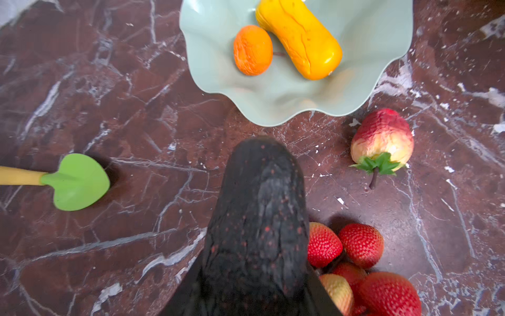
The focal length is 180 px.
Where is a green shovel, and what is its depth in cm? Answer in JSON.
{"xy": [79, 182], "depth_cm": 24.4}
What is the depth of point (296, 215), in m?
0.07
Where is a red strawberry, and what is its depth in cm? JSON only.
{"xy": [325, 245], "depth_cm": 16.4}
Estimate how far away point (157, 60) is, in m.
0.26
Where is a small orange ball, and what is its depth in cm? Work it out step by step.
Position in the image: (253, 48)
Edges: (233, 51), (272, 49)
Apparent span = sqrt((272 - 233)^2 + (51 - 49)^2) = 39 px
Real span ≈ 4.5 cm
Depth = focal length * real span / apparent span = 180 * 4.5 / 39 = 20.8 cm
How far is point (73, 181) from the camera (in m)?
0.25
